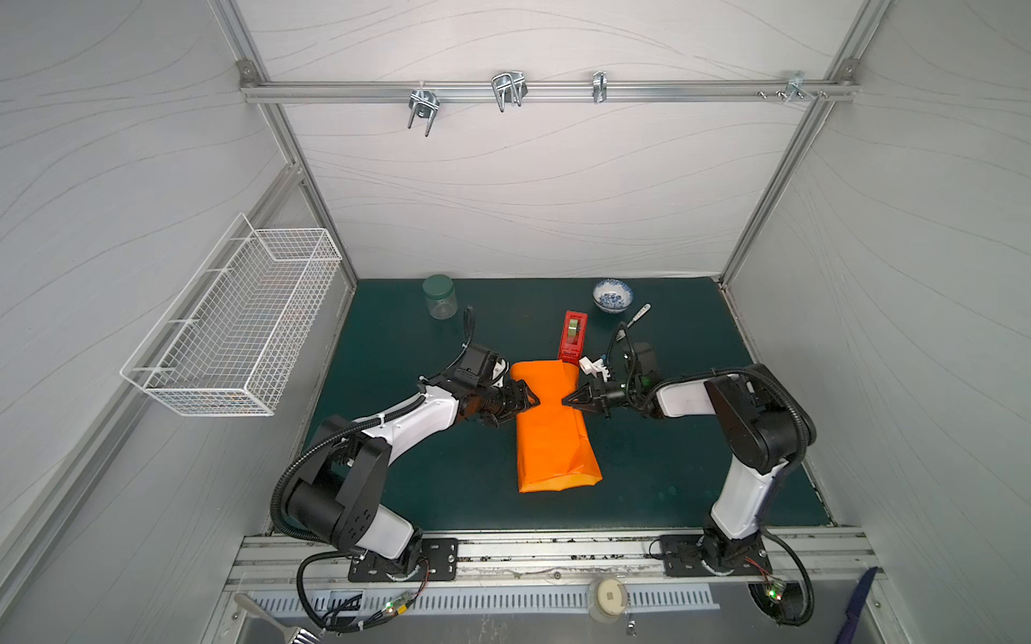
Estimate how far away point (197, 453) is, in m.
0.673
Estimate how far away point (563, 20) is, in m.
0.751
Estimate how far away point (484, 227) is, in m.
1.118
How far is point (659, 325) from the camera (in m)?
1.141
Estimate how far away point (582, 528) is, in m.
0.799
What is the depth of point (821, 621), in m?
0.692
